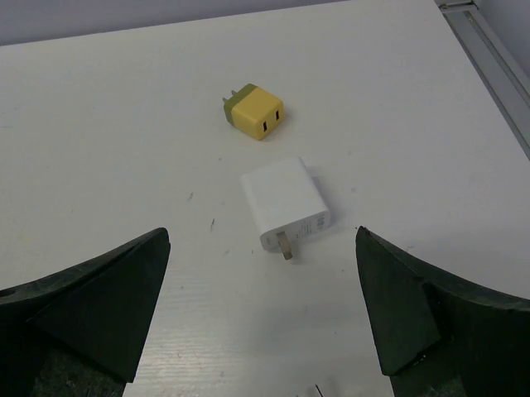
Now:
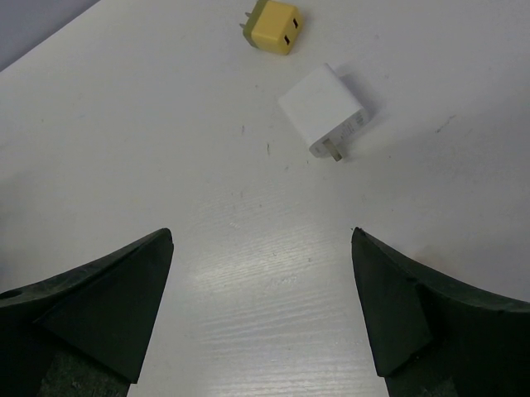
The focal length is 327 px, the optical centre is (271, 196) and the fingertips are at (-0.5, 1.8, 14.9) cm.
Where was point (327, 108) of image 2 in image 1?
[291, 200]
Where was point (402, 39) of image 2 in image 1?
[374, 161]
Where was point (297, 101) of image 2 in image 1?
[261, 184]
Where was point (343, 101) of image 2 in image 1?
[309, 197]
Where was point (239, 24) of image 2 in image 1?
[223, 98]
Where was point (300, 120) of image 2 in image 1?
[259, 203]
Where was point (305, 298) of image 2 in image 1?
out of view
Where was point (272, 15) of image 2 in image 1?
[257, 100]
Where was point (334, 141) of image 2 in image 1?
[290, 236]
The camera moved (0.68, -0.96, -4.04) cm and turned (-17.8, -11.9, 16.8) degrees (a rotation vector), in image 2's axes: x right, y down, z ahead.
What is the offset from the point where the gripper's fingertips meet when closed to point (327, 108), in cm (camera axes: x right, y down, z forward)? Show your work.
Match in image 1: (291, 200)
Lens distortion: small
Corrected for the turn = (291, 200) rotated by (17.8, 11.9, -16.8) degrees = (348, 78)
Shift in y = 78 - 108 = -30 px
Pixels from centre = 78 - 196 = -118 px
Depth = (focal length * move down - pixels from centre * move ahead) / shift = (327 * (-0.96) - (-118) * (-4.04)) / (-30) = (-313.92 - 476.72) / (-30) = -790.64 / (-30) = 26.4 cm
Right of the camera = (x - centre x) * depth / focal length = (327 - 271) * 26.4 / 327 = 4.5 cm
Down from the camera = (y - centre y) * depth / focal length = (108 - 196) * 26.4 / 327 = -7.1 cm
From the fingertips = (right, down, depth) - fingertips = (4.5, -7.1, 26.4) - (-0.5, 1.8, 14.9) = (5.0, -8.9, 11.5) cm
If I closed now, would that point be between the fingertips? no
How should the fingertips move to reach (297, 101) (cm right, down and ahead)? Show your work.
Match in image 1: (261, 184)
Lens distortion: small
Corrected for the turn = (261, 184) rotated by (17.8, 11.9, -16.8) degrees = (312, 71)
Shift in y = 71 - 101 = -30 px
Pixels from centre = 71 - 196 = -125 px
Depth = (focal length * move down - pixels from centre * move ahead) / shift = (327 * (-0.96) - (-125) * (-4.04)) / (-30) = (-313.92 - 505) / (-30) = -818.92 / (-30) = 27.3 cm
Right of the camera = (x - centre x) * depth / focal length = (297 - 271) * 27.3 / 327 = 2.2 cm
Down from the camera = (y - centre y) * depth / focal length = (101 - 196) * 27.3 / 327 = -7.9 cm
From the fingertips = (right, down, depth) - fingertips = (2.2, -7.9, 27.3) - (-0.5, 1.8, 14.9) = (2.7, -9.7, 12.4) cm
If I closed now, would that point be between the fingertips? no
